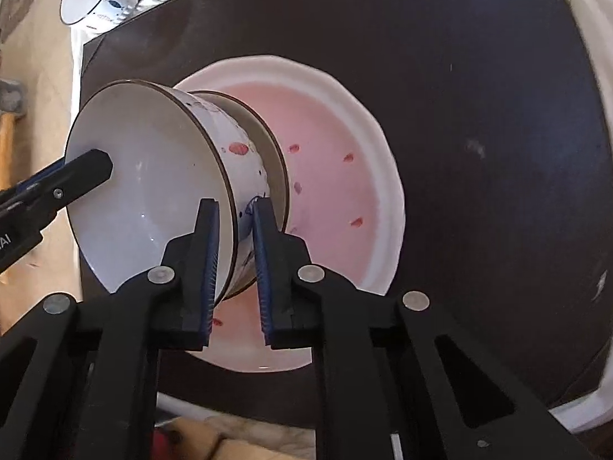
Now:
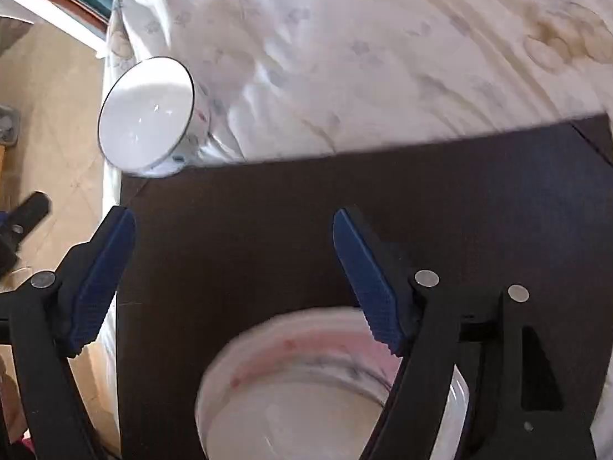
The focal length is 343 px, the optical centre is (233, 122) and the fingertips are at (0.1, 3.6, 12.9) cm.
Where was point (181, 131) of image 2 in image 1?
out of view
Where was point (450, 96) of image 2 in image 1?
out of view
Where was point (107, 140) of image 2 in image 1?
[67, 12]
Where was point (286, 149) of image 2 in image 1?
out of view
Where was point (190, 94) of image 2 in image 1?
out of view
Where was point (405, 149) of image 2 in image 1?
out of view
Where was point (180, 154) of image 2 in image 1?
[116, 0]
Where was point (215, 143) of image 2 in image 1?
out of view
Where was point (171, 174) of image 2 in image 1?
[116, 25]
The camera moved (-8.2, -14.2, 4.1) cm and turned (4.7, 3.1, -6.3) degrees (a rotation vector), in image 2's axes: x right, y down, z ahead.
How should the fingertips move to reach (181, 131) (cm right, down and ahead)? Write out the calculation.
Same point in image 1: out of view, so can't triangulate
Estimated depth ≈ 27.9 cm
Right of the camera = (x - centre x) · depth / focal length = (181 - 233) · 27.9 / 343 = -4.2 cm
Down from the camera = (y - centre y) · depth / focal length = (131 - 122) · 27.9 / 343 = 0.7 cm
Offset = (right, down, depth) - fingertips = (-4.2, 0.7, 27.9) - (0.1, 3.6, 12.9) = (-4.3, -2.9, 15.0) cm
If I closed now, would that point be between the fingertips? no
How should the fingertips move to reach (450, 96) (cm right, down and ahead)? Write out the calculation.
Same point in image 1: out of view, so can't triangulate
Estimated depth ≈ 23.7 cm
Right of the camera ≈ 17.6 cm
Down from the camera ≈ -2.1 cm
Offset = (right, down, depth) - fingertips = (17.6, -2.1, 23.7) - (0.1, 3.6, 12.9) = (17.5, -5.7, 10.8) cm
If I closed now, would that point be between the fingertips? no
